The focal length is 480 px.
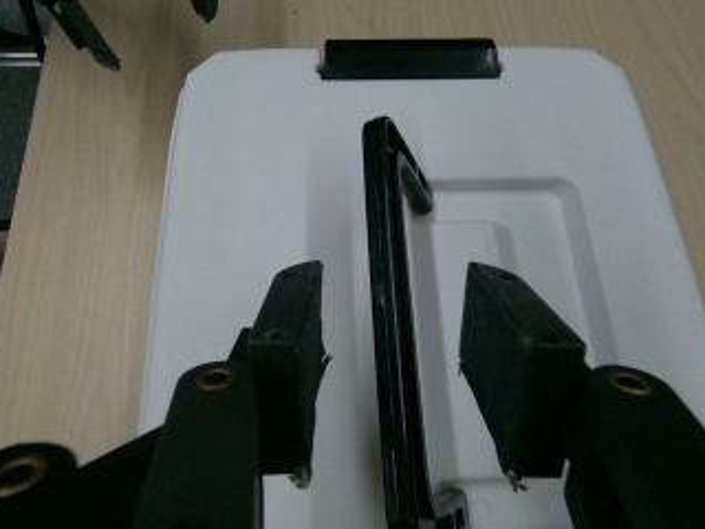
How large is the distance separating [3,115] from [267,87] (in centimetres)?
123.2

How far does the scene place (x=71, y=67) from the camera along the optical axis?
358 mm

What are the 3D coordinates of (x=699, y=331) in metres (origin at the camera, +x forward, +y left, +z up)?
(0.154, -0.111, -0.022)

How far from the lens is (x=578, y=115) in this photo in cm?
18.9

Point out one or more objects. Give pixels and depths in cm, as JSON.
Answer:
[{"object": "white lidded plastic storage box", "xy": [241, 188], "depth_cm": 16.9}]

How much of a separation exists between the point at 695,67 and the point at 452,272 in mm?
364

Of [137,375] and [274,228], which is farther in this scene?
[137,375]

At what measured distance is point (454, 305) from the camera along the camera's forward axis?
15.4 centimetres

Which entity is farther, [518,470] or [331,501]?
[331,501]

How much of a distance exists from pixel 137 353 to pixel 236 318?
17.2 centimetres

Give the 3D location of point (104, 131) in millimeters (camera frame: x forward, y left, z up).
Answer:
(338, 177, 95)

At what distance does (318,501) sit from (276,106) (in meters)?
0.137

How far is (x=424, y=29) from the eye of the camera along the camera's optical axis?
0.382 m

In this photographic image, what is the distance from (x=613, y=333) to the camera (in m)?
0.154

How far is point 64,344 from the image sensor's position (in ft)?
0.931

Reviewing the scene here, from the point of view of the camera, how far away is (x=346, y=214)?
0.544 ft

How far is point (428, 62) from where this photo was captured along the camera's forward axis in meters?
0.194

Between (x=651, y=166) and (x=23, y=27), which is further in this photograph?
(x=23, y=27)
